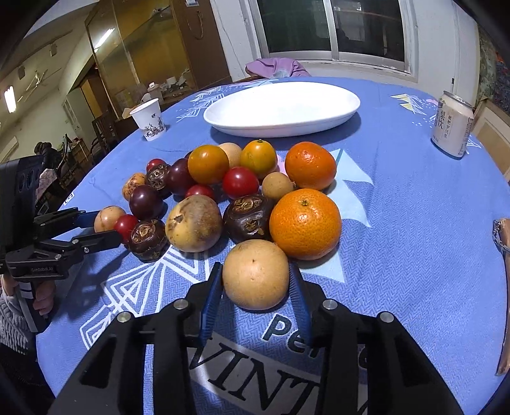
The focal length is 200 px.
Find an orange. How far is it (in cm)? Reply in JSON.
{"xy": [305, 221], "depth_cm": 11.0}
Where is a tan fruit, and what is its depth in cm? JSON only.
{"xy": [255, 268], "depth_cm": 10.3}
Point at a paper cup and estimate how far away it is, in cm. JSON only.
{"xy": [147, 114], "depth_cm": 32.7}
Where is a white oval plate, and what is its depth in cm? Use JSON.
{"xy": [282, 108], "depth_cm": 31.2}
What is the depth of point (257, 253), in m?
0.108
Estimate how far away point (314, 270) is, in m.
0.124
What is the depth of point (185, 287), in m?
0.136
